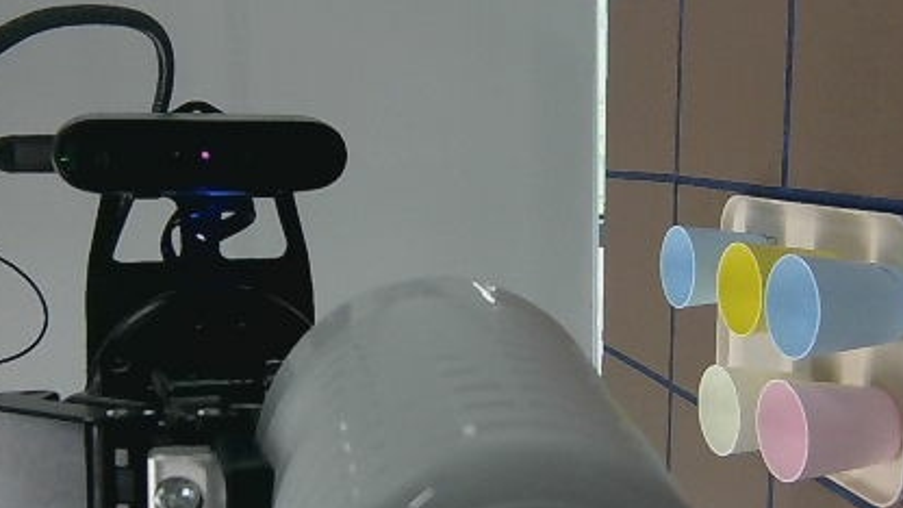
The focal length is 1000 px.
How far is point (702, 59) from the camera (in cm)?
105.5
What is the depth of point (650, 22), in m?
1.194
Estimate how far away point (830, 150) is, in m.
0.824
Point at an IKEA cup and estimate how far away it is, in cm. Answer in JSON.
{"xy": [819, 426], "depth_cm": 71.4}
